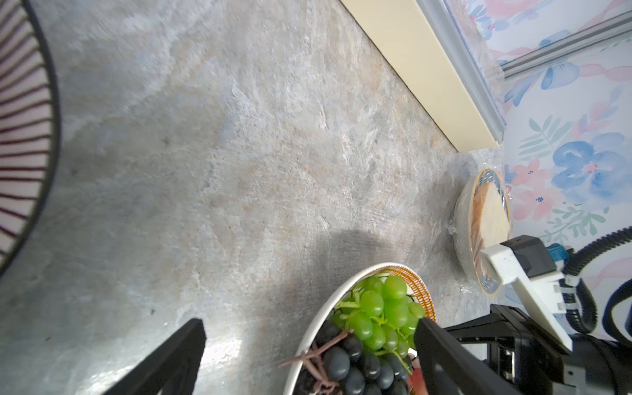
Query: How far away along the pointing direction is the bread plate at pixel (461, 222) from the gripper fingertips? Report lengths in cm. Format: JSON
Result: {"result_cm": 22.3}
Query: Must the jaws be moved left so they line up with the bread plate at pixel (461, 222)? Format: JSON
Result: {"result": false}
